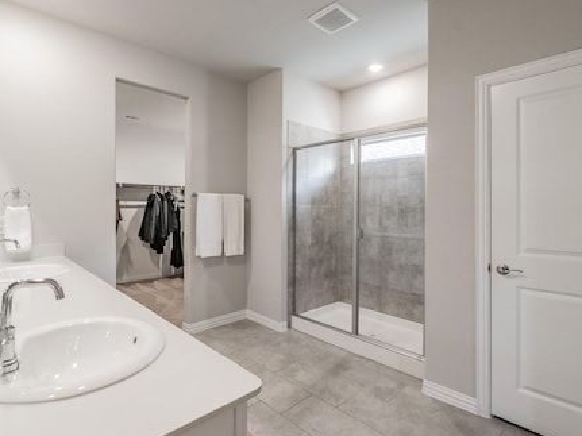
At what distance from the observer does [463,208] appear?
1.98 meters

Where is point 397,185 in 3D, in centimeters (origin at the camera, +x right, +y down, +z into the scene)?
(111, -34, 343)

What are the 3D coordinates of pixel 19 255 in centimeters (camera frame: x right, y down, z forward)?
(-177, 24, 214)

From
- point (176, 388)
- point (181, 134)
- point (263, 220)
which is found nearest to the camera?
point (176, 388)

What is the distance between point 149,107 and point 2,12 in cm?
211

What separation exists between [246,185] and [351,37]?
1752 mm

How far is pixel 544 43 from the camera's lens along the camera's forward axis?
1.70 metres

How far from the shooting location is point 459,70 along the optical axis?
1988mm

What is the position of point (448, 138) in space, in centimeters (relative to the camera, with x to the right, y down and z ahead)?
(98, -50, 203)

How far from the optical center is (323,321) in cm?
323

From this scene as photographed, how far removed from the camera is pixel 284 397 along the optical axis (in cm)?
212

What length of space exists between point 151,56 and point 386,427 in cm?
324

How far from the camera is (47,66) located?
2.30 m

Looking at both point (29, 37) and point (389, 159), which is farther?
point (389, 159)

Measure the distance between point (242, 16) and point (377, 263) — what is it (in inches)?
105

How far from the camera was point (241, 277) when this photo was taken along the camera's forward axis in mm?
3550

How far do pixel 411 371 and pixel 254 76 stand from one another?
9.84 ft

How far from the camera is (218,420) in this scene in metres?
0.75

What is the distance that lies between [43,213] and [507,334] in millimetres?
3046

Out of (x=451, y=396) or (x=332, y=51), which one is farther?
(x=332, y=51)

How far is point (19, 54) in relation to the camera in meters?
2.19

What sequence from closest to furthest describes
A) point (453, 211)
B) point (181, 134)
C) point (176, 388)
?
point (176, 388), point (453, 211), point (181, 134)

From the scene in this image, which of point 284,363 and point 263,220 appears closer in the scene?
point 284,363
